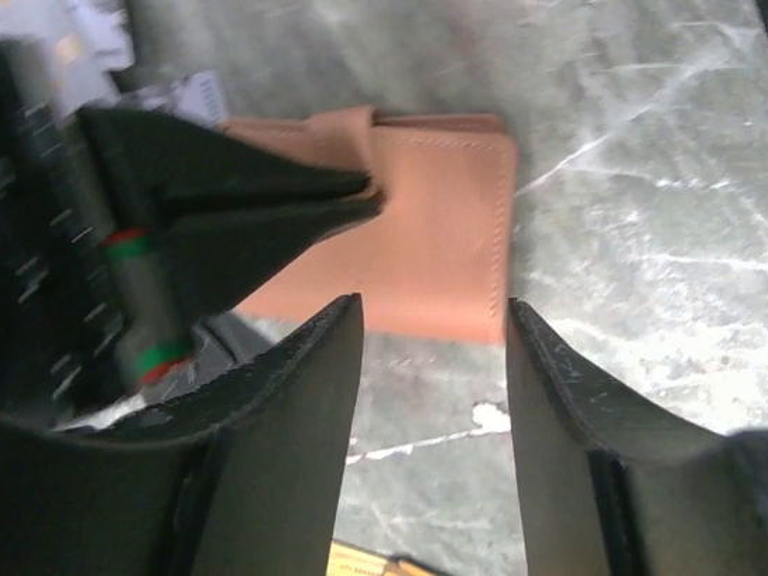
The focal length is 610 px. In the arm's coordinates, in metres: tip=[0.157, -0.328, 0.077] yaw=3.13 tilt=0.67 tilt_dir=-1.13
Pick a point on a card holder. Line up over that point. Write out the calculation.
Card holder: at (421, 259)
Going straight down, the gripper lands at: (494, 249)
Gap right in the image ≈ -0.025 m
Gap up in the image ≈ -0.005 m
Image right, in the arm's axes = (cos(yaw), sin(yaw)) = (cos(3.13), sin(3.13)) = (-1.000, 0.012)
Image up, in the arm's axes = (-sin(yaw), cos(yaw)) = (-0.012, -1.000)
Move = gap right · image right + gap up · image up = -0.025 · (-1.000, 0.012) + (-0.005) · (-0.012, -1.000) = (0.025, 0.005) m
Goal = tip + move = (0.157, -0.328) + (0.025, 0.005) = (0.182, -0.323) m
Length of the move = √(0.025² + 0.005²) = 0.025 m
Already lined up (within 0.02 m)? 0.025 ≥ 0.02, so no
